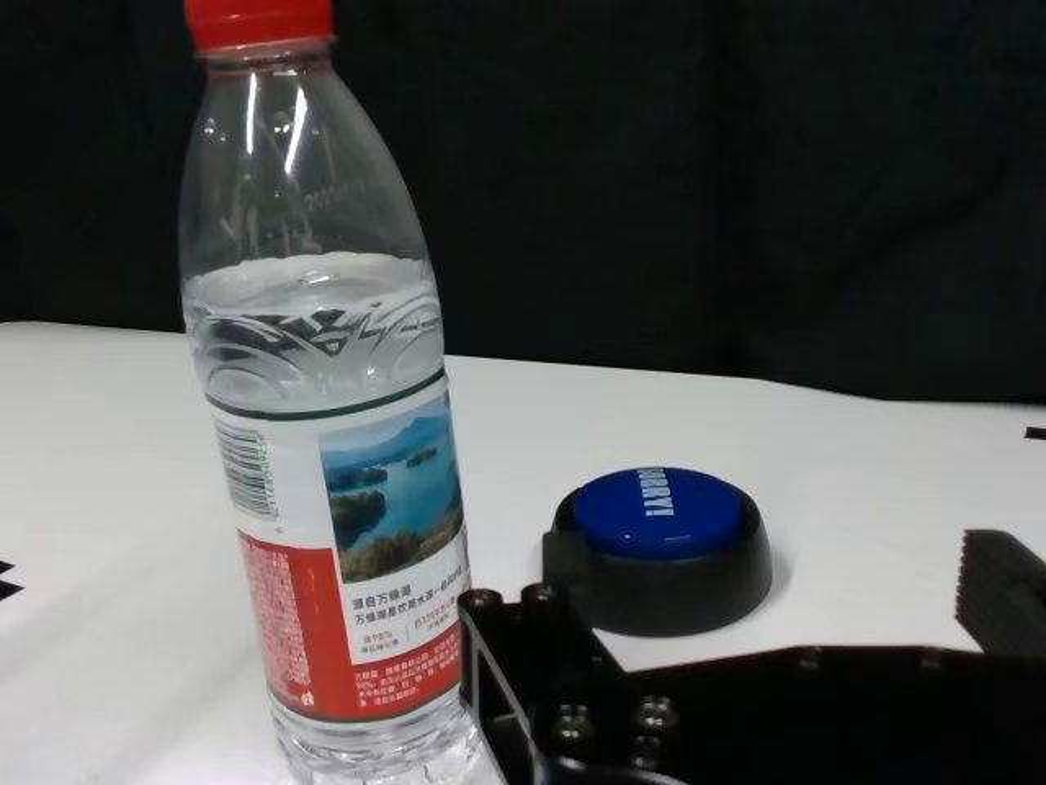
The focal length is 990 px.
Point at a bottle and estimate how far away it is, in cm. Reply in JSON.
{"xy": [311, 301], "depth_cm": 22.6}
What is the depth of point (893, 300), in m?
0.543
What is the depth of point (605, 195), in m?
0.597
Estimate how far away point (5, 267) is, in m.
0.790
